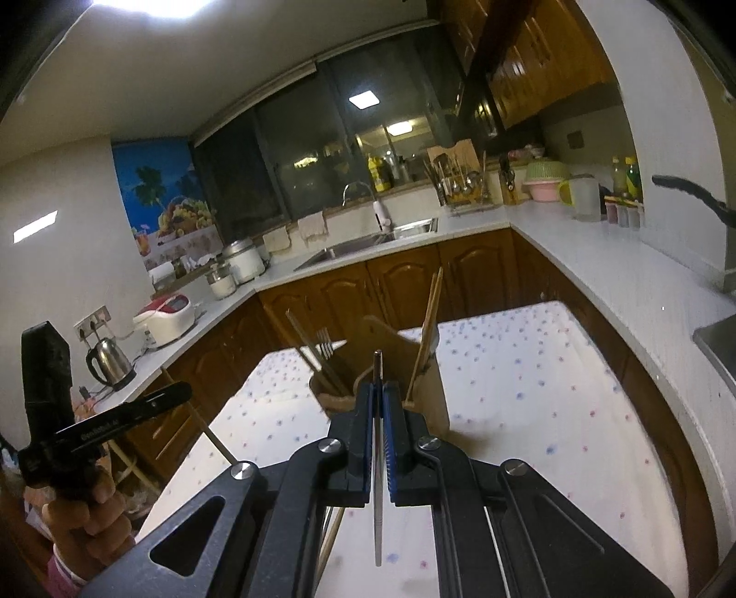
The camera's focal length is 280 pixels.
[request] Does pixel <399, 551> lie beyond 0.43 metres of the camera? Yes or no?
[reply] no
[request] At what distance from the camera does pixel <507, 464> appear?
[reply] Pixel <507, 464> sits about 0.063 metres away.
[request] What's the spatial distance between pixel <256, 288> and pixel <507, 464>?
[reply] About 1.655 metres, straight-line.
[request] Is the camera more than 0.2 metres away from pixel <394, 362>? Yes or no?
[reply] yes
[request] How far is pixel <256, 288> from where the picture was taken?
[reply] Around 1.543 metres.
[request] Distance from camera to pixel <181, 204> minus distance to pixel <510, 440>: what is it?
[reply] My estimate is 1.440 metres.
[request] How far is pixel <399, 551> located from pixel <181, 204>?
[reply] It comes to 2.449 metres.
